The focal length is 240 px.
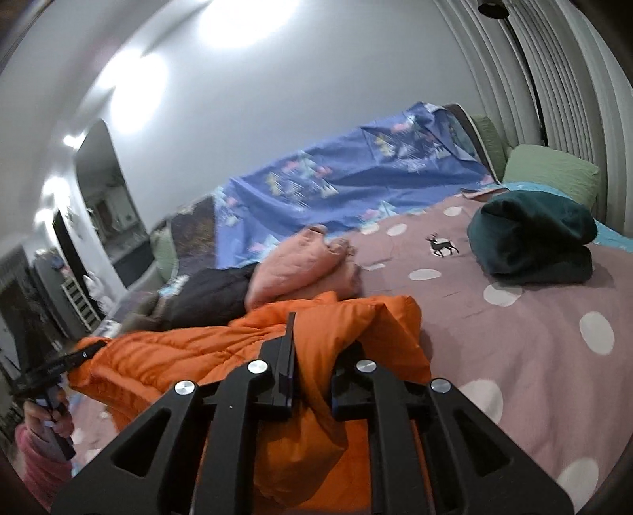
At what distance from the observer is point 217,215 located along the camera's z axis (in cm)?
136.4

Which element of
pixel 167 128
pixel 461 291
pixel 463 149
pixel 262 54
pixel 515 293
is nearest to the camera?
pixel 515 293

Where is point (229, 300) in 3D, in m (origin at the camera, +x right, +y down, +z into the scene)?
(-0.196, 0.094, 0.535)

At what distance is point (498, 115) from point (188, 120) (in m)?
1.935

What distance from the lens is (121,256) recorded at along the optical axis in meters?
2.578

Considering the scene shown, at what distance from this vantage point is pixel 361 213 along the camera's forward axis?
1.071 m

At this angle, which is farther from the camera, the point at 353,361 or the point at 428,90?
the point at 428,90

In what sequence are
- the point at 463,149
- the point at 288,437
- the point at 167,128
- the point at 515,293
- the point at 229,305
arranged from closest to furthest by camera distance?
the point at 288,437, the point at 515,293, the point at 229,305, the point at 463,149, the point at 167,128

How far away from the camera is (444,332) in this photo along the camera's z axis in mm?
290

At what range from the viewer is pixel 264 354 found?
0.087 meters

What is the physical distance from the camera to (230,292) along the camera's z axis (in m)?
0.554

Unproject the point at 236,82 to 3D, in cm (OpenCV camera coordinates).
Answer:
(-47.6, -109.1, 115.1)

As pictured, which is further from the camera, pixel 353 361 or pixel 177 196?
pixel 177 196

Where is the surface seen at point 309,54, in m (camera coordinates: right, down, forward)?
(-0.028, -1.168, 1.018)

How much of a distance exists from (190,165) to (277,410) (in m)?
1.757

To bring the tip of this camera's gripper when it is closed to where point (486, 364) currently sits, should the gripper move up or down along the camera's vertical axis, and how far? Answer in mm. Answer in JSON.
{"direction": "down", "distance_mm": 89}

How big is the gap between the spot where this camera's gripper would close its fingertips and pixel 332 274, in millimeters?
320

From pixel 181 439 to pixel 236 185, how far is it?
1401 millimetres

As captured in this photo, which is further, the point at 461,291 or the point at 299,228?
the point at 299,228

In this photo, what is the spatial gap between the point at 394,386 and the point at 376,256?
2.105 ft

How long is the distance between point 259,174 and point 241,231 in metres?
0.328

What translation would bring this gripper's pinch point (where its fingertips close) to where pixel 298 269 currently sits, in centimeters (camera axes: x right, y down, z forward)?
(-3.1, -1.9, 32.5)

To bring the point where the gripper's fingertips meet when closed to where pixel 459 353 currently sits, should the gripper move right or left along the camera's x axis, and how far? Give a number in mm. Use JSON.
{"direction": "right", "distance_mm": 183}

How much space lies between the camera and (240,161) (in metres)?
1.355

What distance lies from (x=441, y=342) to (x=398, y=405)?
0.901 ft

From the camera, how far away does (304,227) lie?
115.8 centimetres

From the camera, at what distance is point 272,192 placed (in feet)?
4.054
